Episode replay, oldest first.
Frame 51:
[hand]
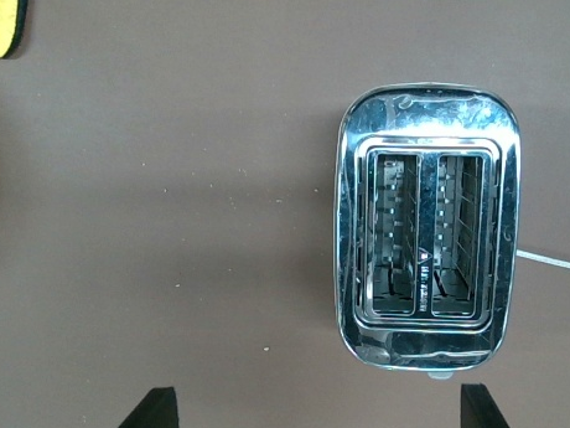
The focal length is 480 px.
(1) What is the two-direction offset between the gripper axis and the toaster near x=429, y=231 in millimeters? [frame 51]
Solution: 79mm to the right, 21mm up
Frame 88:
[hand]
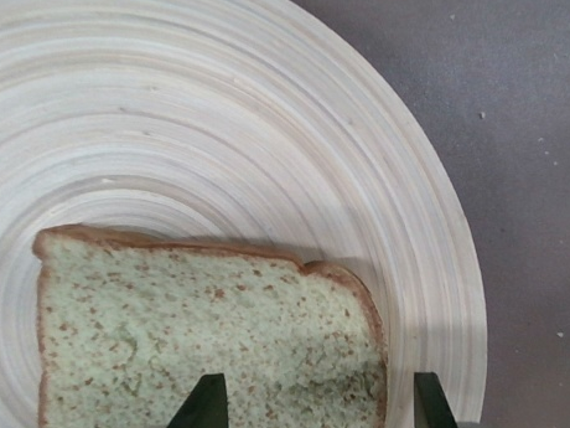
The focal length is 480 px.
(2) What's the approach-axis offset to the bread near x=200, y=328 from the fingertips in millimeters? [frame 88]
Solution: 20mm
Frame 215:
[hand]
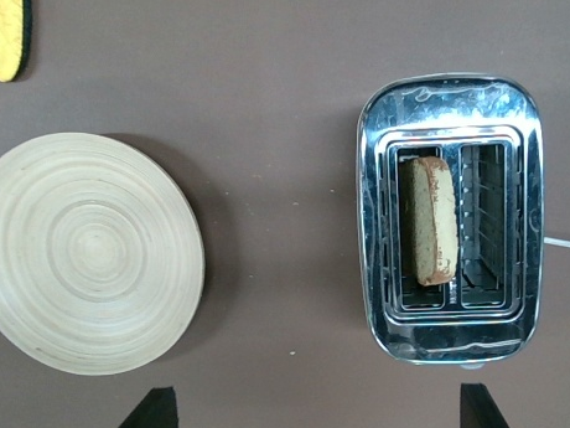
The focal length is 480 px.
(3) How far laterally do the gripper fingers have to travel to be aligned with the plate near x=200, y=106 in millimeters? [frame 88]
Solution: 46mm to the left
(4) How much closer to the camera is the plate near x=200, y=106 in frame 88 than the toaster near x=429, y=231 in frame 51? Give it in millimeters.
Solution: 227mm
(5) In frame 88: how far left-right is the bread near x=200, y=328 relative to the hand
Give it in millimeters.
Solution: 46mm to the left
